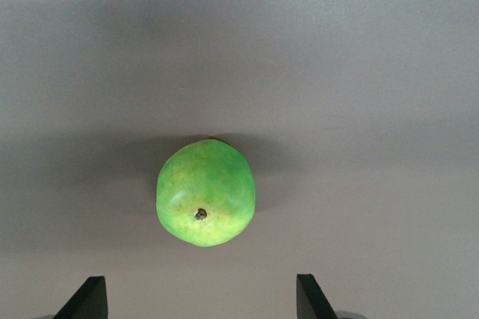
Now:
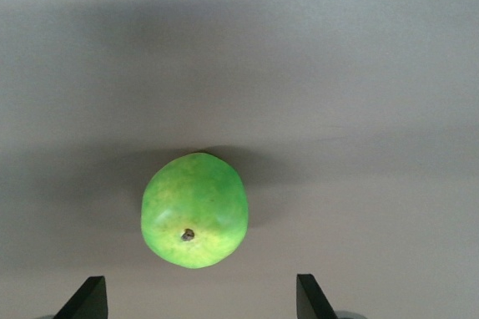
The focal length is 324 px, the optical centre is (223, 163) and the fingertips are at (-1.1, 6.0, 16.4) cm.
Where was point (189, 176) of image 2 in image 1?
[203, 160]
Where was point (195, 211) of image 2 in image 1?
[209, 192]
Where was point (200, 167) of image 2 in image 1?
[212, 152]
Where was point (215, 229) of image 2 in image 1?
[226, 209]
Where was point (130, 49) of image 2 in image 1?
[147, 40]
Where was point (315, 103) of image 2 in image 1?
[320, 94]
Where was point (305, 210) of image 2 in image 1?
[308, 196]
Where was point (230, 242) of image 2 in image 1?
[240, 222]
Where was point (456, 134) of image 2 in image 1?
[452, 125]
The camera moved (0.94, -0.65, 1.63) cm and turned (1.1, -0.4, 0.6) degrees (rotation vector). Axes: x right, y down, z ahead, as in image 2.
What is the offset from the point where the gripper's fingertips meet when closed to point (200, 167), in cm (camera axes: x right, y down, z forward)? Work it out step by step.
In image 1: (212, 152)
Lens distortion: small
Without the rotation = (212, 152) rotated by (-1.1, 0.4, -0.6) degrees = (214, 158)
Parallax in x = 214 − 200 = 14 px
Pixels from centre = 214 − 223 = -9 px
Depth = (focal length × move right − pixels from centre × move ahead) ÷ parallax = (324 × 0.94 − (-9) × 1.63) ÷ 14 = (304.56 − (-14.67)) ÷ 14 = 319.23 ÷ 14 = 22.8 cm
Right of the camera = (x − centre x) × depth ÷ focal length = (200 − 223) × 22.8 ÷ 324 = -1.6 cm
Down from the camera = (y − centre y) × depth ÷ focal length = (167 − 163) × 22.8 ÷ 324 = 0.3 cm
From the fingertips = (right, down, depth) − fingertips = (-1.6, 0.3, 22.8) − (-1.1, 6.0, 16.4) = (-0.5, -5.7, 6.4) cm
Would the fingertips close on that exact spot? no
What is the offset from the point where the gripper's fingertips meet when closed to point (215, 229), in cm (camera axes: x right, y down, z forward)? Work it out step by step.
In image 1: (226, 209)
Lens distortion: small
Without the rotation = (226, 209) rotated by (-1.1, 0.4, -0.6) degrees = (229, 215)
Parallax in x = 229 − 215 = 14 px
Pixels from centre = 229 − 223 = 6 px
Depth = (focal length × move right − pixels from centre × move ahead) ÷ parallax = (324 × 0.94 − 6 × 1.63) ÷ 14 = (304.56 − 9.78) ÷ 14 = 294.78 ÷ 14 = 21.1 cm
Right of the camera = (x − centre x) × depth ÷ focal length = (215 − 223) × 21.1 ÷ 324 = -0.5 cm
Down from the camera = (y − centre y) × depth ÷ focal length = (229 − 163) × 21.1 ÷ 324 = 4.3 cm
From the fingertips = (right, down, depth) − fingertips = (-0.5, 4.3, 21.1) − (-1.1, 6.0, 16.4) = (0.6, -1.7, 4.7) cm
Would the fingertips close on that exact spot? no
